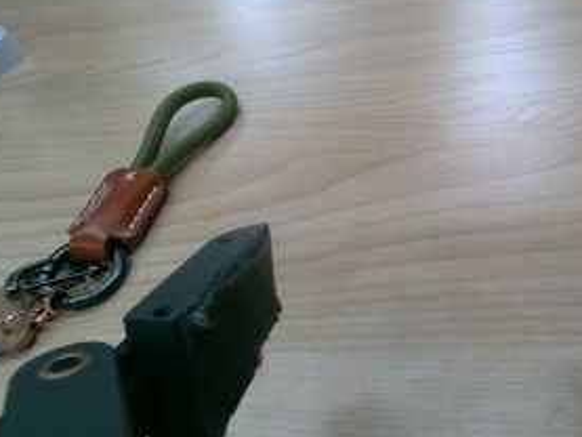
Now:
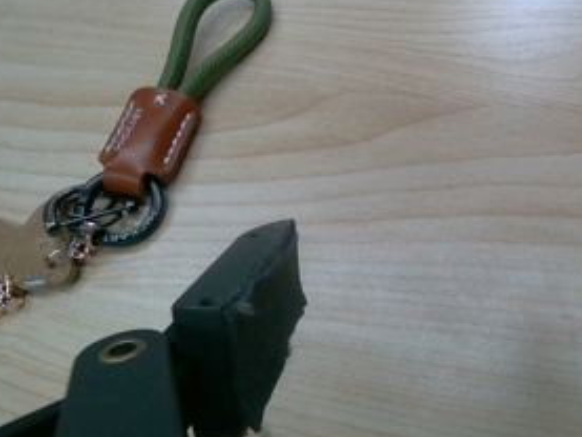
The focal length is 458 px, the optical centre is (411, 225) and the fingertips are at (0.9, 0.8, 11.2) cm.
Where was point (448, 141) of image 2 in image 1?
[396, 182]
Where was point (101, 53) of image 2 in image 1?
[86, 155]
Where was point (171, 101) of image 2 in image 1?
[140, 177]
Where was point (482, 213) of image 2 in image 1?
[430, 237]
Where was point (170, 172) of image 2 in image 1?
[134, 237]
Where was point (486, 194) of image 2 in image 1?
[433, 221]
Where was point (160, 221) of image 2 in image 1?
[122, 282]
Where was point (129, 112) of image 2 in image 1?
[101, 190]
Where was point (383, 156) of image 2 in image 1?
[335, 202]
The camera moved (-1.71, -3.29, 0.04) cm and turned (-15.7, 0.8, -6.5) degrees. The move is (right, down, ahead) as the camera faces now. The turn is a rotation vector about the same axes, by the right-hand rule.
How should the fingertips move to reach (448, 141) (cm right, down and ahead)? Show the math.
Same point in image 1: (396, 182)
Lens distortion: small
Corrected for the turn = (396, 182) rotated by (15.7, -0.8, 6.5) degrees = (401, 47)
Shift in y = 47 - 141 = -94 px
Pixels from centre = 47 - 225 = -178 px
Depth = (focal length * move down - pixels from centre * move ahead) / shift = (458 * (-3.29) - (-178) * 0.04) / (-94) = (-1506.82 - (-7.12)) / (-94) = -1499.7 / (-94) = 16.0 cm
Right of the camera = (x - centre x) * depth / focal length = (448 - 411) * 16.0 / 458 = 1.3 cm
Down from the camera = (y - centre y) * depth / focal length = (141 - 225) * 16.0 / 458 = -2.9 cm
Offset = (right, down, depth) - fingertips = (1.3, -2.9, 16.0) - (0.9, 0.8, 11.2) = (0.4, -3.7, 4.8) cm
Between the fingers? no
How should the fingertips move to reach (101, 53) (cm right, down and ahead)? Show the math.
Same point in image 1: (86, 155)
Lens distortion: small
Corrected for the turn = (86, 155) rotated by (15.7, -0.8, 6.5) degrees = (62, -27)
Shift in y = -27 - 53 = -80 px
Pixels from centre = -27 - 225 = -252 px
Depth = (focal length * move down - pixels from centre * move ahead) / shift = (458 * (-3.29) - (-252) * 0.04) / (-80) = (-1506.82 - (-10.08)) / (-80) = -1496.74 / (-80) = 18.7 cm
Right of the camera ≈ -12.8 cm
Down from the camera ≈ -7.2 cm
Offset = (right, down, depth) - fingertips = (-12.8, -7.2, 18.7) - (0.9, 0.8, 11.2) = (-13.7, -8.0, 7.5) cm
Between the fingers? no
